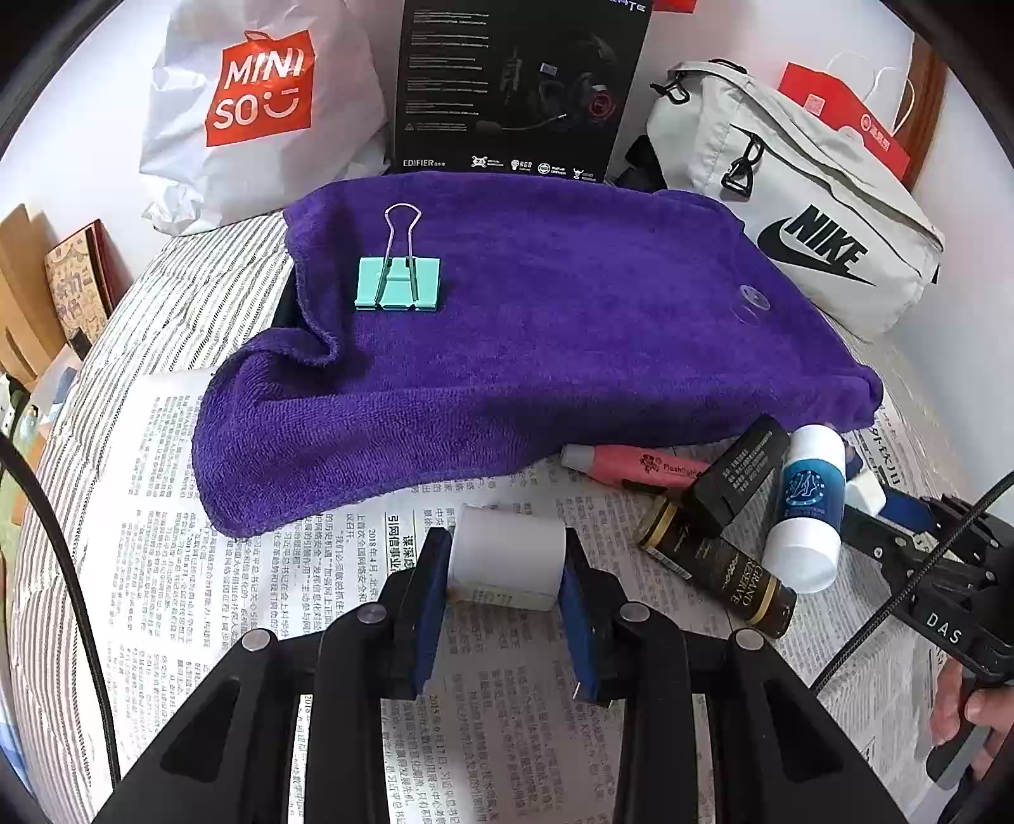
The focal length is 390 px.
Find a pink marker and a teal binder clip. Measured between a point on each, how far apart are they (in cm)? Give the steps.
Pink marker: at (628, 468), depth ≈ 14.1 cm
Teal binder clip: at (388, 281), depth ≈ 17.5 cm
Gap in the image plane ≈ 13.6 cm
Depth gap = 17.5 - 14.1 = 3.4 cm
Straight-line distance = sqrt(gap in the image plane^2 + depth gap^2) = sqrt(13.6^2 + 3.4^2) = 14.0 cm
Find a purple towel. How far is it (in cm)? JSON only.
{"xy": [593, 315], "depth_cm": 19.9}
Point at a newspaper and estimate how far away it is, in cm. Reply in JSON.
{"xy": [498, 739], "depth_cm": 9.2}
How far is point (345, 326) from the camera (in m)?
0.165
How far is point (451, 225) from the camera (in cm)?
23.4
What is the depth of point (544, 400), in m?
0.122
